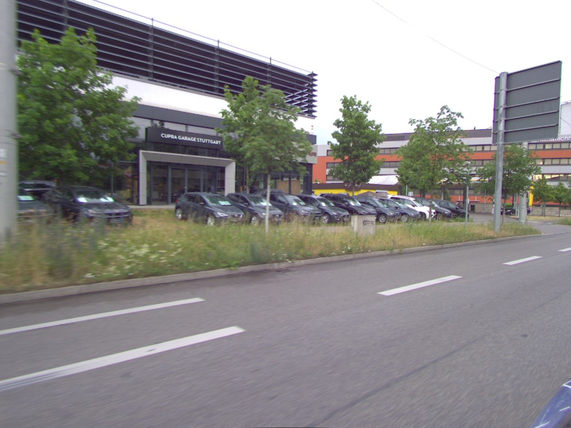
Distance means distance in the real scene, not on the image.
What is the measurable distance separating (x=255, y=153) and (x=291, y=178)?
79.6ft

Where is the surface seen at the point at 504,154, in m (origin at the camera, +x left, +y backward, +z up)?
(-12.15, -19.45, 3.17)

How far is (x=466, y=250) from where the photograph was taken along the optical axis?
13157mm

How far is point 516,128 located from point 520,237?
5761 millimetres

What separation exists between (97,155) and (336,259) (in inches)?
468

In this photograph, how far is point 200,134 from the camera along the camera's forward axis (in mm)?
27633

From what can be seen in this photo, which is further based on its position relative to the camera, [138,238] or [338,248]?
[338,248]

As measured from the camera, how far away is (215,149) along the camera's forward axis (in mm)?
29112

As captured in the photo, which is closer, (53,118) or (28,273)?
(28,273)

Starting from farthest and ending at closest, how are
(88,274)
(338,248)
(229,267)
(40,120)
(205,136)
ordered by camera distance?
(205,136)
(40,120)
(338,248)
(229,267)
(88,274)

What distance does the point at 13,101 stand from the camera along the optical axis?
7.00 meters

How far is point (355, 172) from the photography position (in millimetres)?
27881

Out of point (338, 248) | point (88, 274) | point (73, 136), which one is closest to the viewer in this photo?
point (88, 274)

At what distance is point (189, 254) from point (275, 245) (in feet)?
8.35

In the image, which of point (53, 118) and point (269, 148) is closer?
point (269, 148)

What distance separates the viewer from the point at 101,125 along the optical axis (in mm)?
15596

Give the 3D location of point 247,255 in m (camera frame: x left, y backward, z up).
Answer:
(0.93, -8.68, -0.99)

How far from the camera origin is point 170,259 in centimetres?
768

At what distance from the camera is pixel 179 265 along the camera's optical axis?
7766 mm

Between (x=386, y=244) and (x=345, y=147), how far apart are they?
15915 millimetres

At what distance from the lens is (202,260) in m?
8.19

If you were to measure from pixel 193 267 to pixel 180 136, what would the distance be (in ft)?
68.5

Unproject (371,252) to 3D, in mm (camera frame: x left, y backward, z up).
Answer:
(-2781, -11432, -1189)
